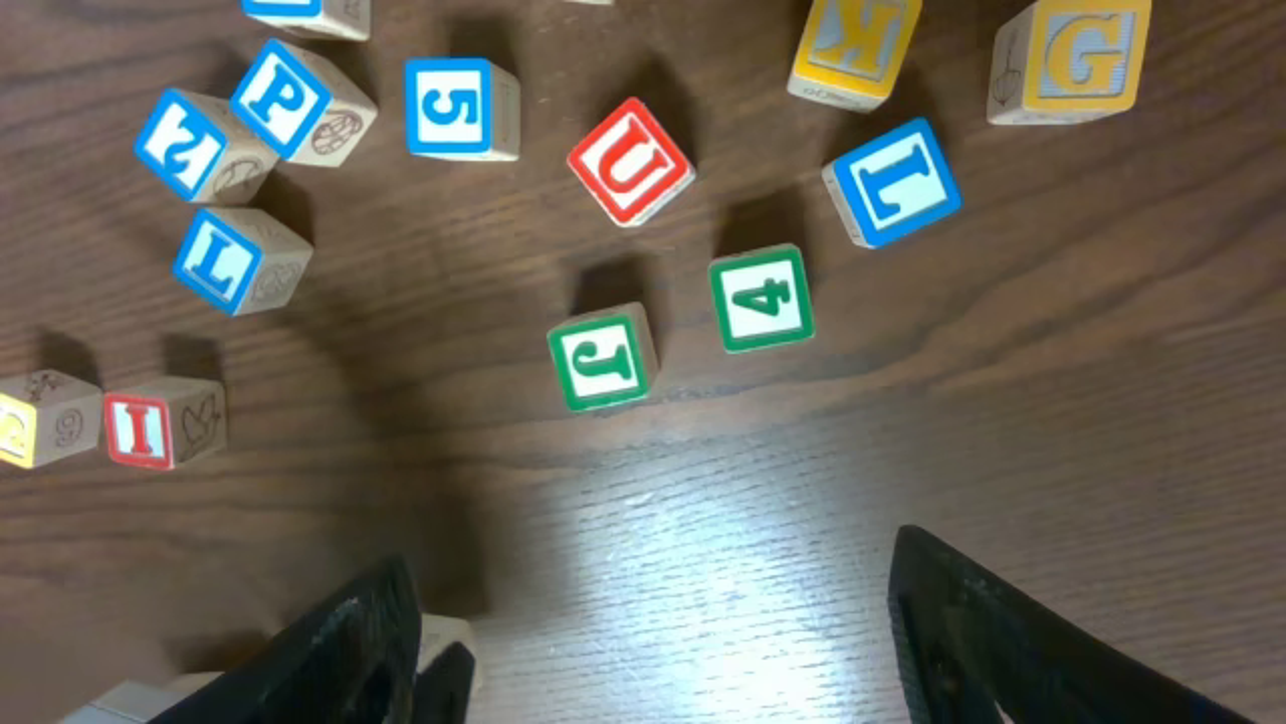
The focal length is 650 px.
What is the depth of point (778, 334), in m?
0.213
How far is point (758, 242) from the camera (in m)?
0.237
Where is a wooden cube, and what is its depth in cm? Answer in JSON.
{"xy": [51, 403], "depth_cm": 27.4}
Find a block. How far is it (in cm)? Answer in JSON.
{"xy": [1074, 41], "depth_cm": 18.2}
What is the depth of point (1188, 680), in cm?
24.4
